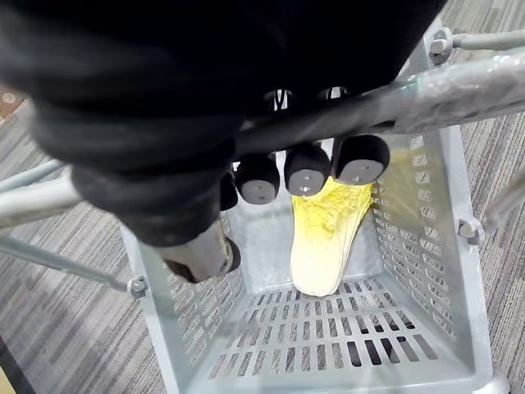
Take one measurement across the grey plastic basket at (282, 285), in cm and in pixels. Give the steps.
True size ≈ 24.7 cm
Edge pixels: (143, 306), (478, 256)
Size in pixels = √((478 − 143)² + (306 − 256)²) = 339 px
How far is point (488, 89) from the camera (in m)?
0.06
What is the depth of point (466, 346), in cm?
17.8
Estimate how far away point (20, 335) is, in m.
0.73
